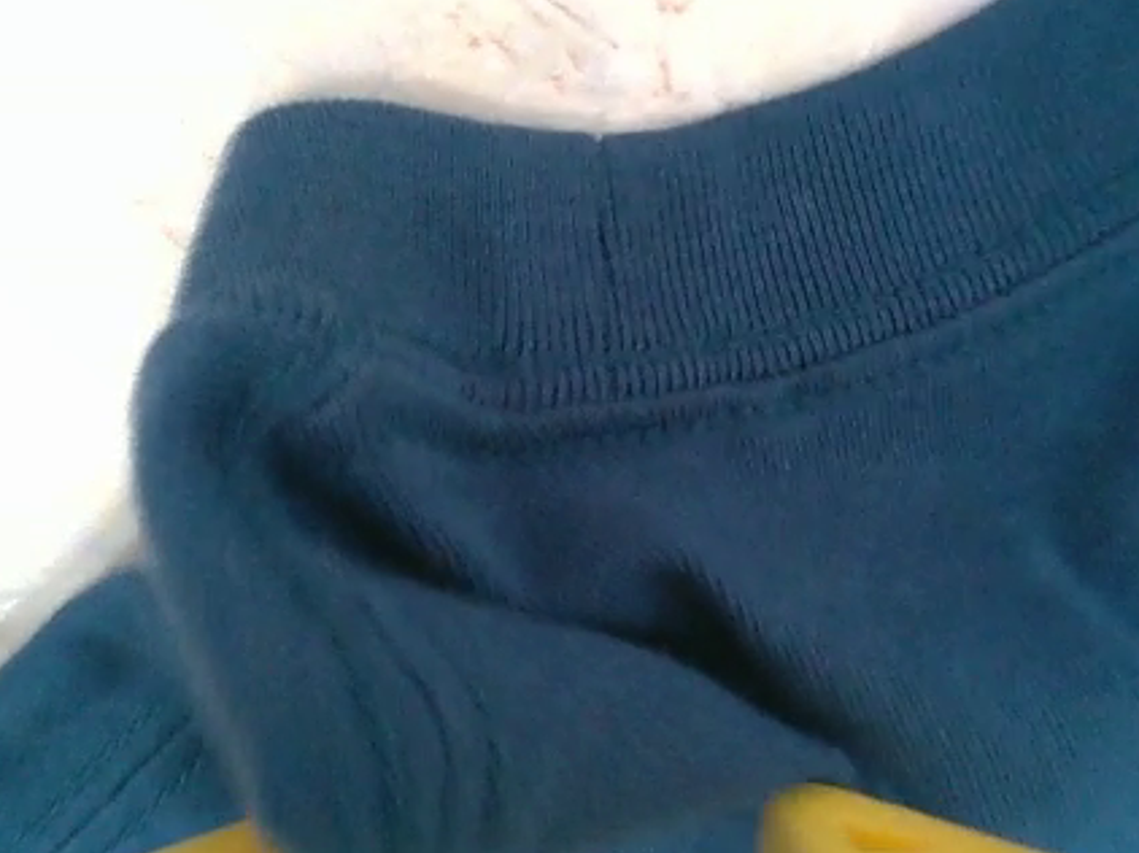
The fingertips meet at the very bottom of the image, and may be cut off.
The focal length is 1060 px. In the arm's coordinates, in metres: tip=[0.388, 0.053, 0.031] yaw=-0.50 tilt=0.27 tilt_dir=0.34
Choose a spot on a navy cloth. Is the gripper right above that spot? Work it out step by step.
Navy cloth: at (943, 430)
Spot straight below the gripper: (584, 841)
Offset right in the picture ~ 0.033 m
Offset up in the picture ~ 0.035 m
Picture right, in the arm's axes = (cos(yaw), sin(yaw)) = (cos(-0.50), sin(-0.50)) = (0.878, -0.479)
Picture up, in the arm's axes = (-sin(yaw), cos(yaw)) = (0.479, 0.878)
Move = offset right * picture right + offset up * picture up = 0.033 * (0.878, -0.479) + 0.035 * (0.479, 0.878) = (0.046, 0.015) m
New position = tip + move = (0.388, 0.053) + (0.046, 0.015) = (0.434, 0.068) m
Distance to move = sqrt(0.046**2 + 0.015**2) = 0.048 m
Lined up (within 0.02 m)? 0.048 >= 0.02, so no
